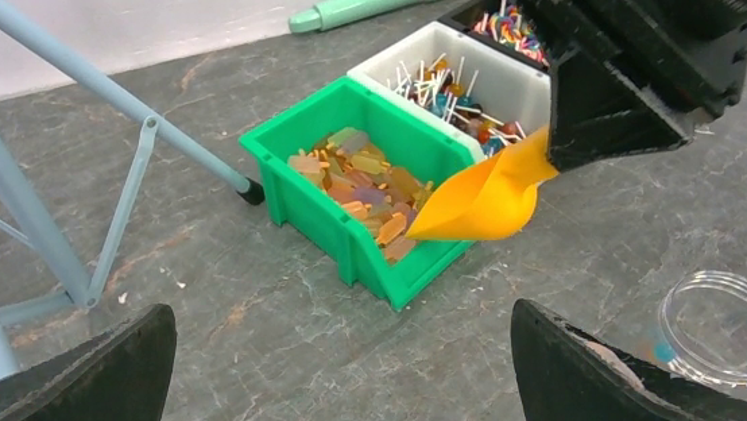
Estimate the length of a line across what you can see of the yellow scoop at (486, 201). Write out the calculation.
True span ≈ 4.9 cm
Edge pixels: (469, 168), (506, 237)
Apparent span = √((506 - 469)² + (237 - 168)²) = 78 px
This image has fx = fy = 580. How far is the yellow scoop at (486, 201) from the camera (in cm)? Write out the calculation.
Depth = focal length × true span / apparent span = 580 × 4.9 / 78 = 36.4 cm
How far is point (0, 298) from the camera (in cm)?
47.6
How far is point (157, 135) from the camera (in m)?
0.403
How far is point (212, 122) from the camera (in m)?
0.605
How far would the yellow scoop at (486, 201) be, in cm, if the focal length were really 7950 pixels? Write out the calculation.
Depth = focal length × true span / apparent span = 7950 × 4.9 / 78 = 499.4 cm
